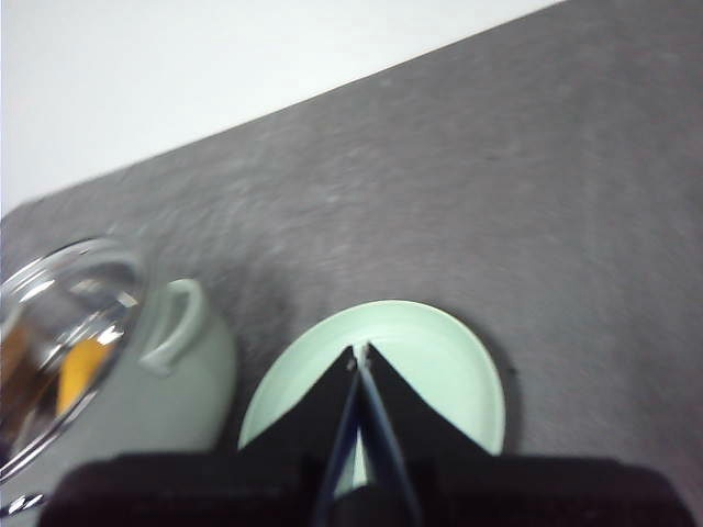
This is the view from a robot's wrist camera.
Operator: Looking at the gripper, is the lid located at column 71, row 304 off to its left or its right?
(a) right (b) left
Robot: (b)
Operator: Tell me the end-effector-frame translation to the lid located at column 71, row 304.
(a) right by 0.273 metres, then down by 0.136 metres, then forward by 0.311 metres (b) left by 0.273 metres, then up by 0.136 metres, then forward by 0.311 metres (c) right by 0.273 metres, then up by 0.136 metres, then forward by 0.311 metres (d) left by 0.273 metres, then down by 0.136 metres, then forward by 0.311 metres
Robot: (d)
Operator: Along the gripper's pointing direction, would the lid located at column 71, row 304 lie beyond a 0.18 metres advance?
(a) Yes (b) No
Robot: (a)
